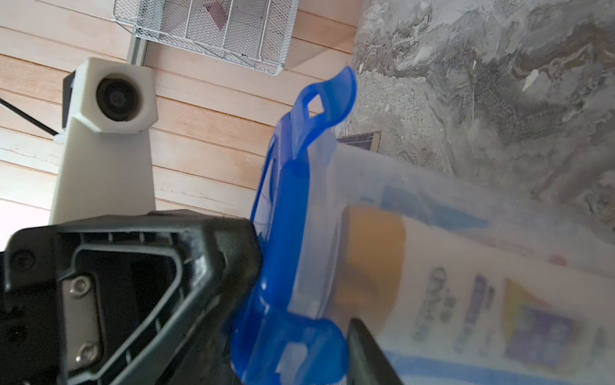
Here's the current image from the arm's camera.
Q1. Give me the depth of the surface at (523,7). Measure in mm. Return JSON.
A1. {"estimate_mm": 214}

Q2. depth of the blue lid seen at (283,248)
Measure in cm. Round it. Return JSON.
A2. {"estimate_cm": 9}

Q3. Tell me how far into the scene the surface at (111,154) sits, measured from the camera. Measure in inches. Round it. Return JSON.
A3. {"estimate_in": 6}

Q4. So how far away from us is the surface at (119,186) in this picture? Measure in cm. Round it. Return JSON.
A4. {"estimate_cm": 15}

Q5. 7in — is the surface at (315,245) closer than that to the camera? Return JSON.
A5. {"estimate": true}

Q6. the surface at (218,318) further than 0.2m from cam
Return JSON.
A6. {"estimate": false}

